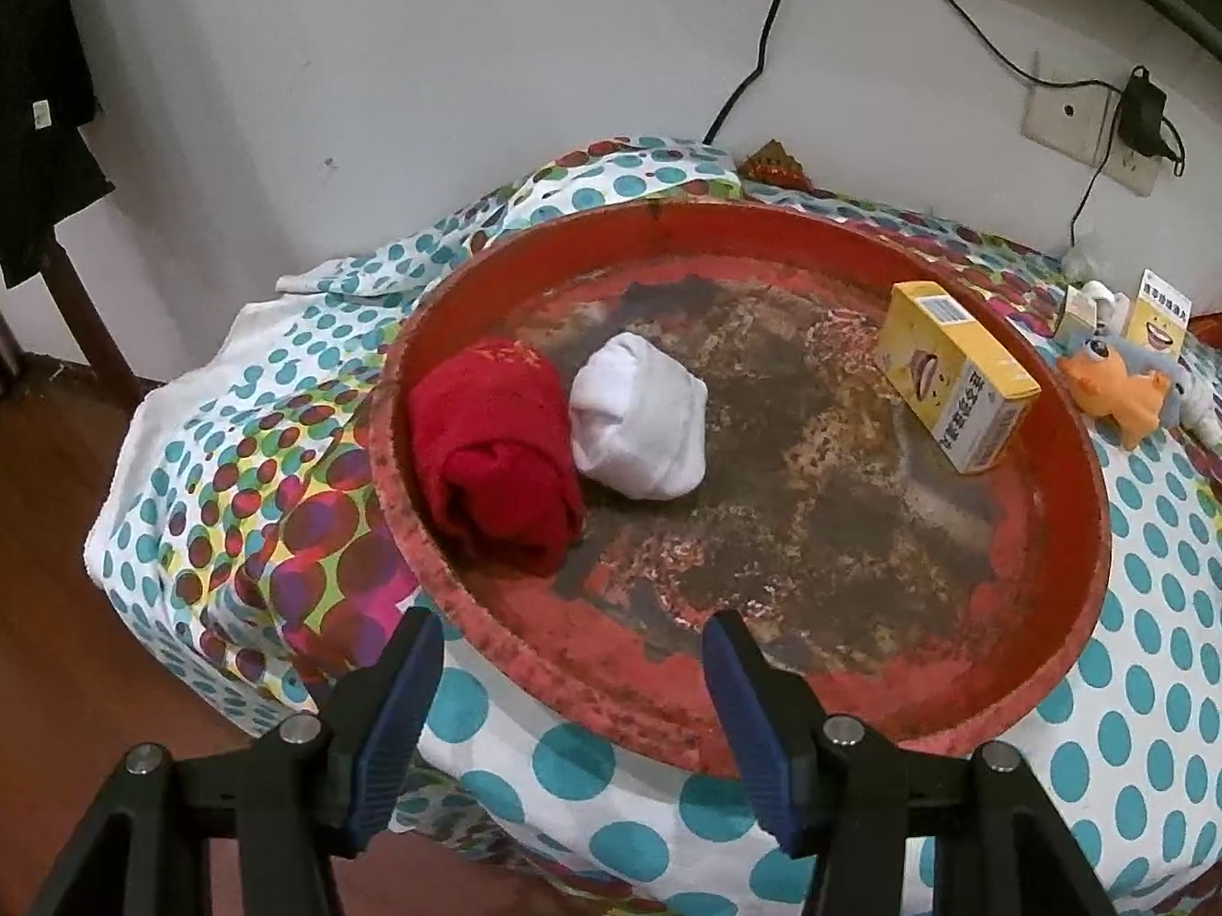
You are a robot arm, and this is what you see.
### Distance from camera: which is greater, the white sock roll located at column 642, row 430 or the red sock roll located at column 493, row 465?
The white sock roll

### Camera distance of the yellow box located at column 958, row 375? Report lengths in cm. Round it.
About 21 centimeters

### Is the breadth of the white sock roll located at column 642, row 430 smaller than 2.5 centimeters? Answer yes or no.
No

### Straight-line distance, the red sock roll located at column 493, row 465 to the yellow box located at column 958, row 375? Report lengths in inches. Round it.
About 8 inches

